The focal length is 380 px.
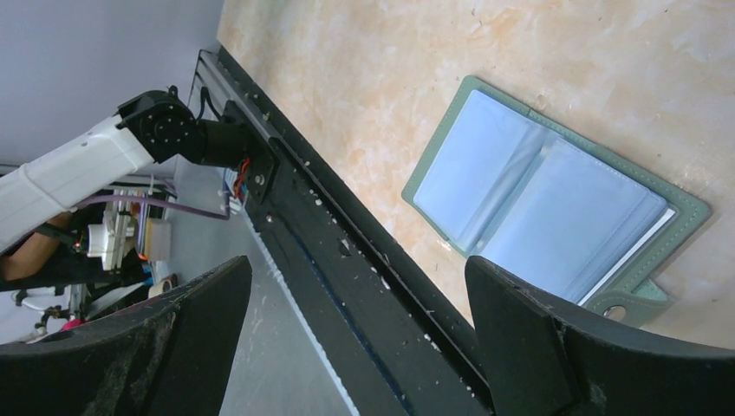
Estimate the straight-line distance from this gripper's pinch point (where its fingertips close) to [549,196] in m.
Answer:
0.127

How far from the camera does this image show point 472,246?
25.2cm

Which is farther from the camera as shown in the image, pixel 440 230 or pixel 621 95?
pixel 440 230

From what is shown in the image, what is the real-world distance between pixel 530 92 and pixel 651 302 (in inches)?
5.28

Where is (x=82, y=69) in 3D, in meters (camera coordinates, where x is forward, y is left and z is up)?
(0.630, 0.485, 0.240)

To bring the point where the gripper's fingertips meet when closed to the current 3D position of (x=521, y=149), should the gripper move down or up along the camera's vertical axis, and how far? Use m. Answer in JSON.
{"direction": "up", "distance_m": 0.057}

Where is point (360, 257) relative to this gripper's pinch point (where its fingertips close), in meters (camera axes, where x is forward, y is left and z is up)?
(0.200, 0.003, -0.023)

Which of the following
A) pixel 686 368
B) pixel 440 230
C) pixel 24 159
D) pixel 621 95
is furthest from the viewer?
pixel 24 159

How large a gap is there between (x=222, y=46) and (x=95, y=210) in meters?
0.987

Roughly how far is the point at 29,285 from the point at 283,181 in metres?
1.316

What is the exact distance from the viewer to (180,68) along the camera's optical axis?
71.1 cm

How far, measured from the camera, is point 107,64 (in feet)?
2.114

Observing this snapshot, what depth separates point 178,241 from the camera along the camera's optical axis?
2.561 feet

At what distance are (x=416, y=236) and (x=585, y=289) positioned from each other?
129 mm

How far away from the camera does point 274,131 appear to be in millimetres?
494

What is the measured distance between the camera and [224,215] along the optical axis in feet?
1.898

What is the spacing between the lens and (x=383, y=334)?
0.323 meters

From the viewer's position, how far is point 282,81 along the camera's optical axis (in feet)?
1.544

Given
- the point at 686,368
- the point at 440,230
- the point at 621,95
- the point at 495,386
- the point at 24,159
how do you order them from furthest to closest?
1. the point at 24,159
2. the point at 440,230
3. the point at 621,95
4. the point at 495,386
5. the point at 686,368

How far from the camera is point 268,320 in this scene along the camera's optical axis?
0.476 m

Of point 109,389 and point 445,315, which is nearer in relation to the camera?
point 109,389

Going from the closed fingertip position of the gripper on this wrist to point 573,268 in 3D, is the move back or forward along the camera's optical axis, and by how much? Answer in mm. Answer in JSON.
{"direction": "forward", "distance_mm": 53}

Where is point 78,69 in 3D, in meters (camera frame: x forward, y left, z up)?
(0.627, 0.490, 0.239)

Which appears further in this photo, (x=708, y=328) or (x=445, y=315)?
(x=445, y=315)

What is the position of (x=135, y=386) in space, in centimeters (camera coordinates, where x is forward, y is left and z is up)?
(7.3, 4.5, -3.5)

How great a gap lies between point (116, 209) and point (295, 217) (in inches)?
43.45

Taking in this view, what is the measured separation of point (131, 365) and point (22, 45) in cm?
75.5
